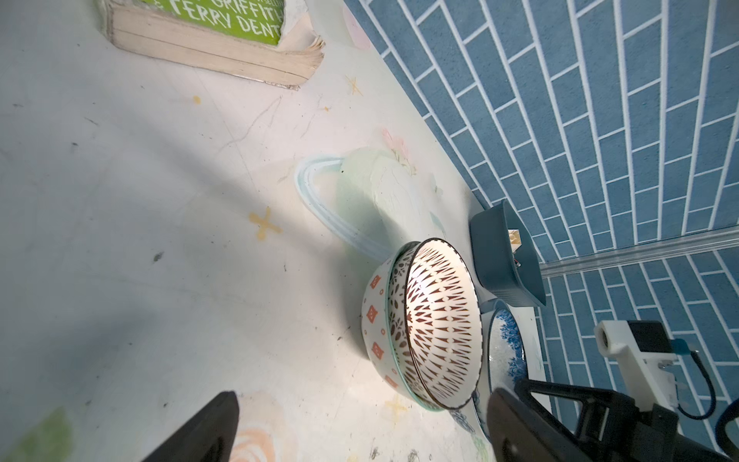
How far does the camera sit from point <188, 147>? 15.3 cm.
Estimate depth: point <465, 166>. 55.6 cm.
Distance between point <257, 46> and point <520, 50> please 39.7 cm.
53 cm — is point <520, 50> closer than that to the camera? Yep.
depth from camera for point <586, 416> 21.8 cm.
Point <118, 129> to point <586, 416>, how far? 37.7 cm.
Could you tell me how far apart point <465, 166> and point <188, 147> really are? 53.0 cm.
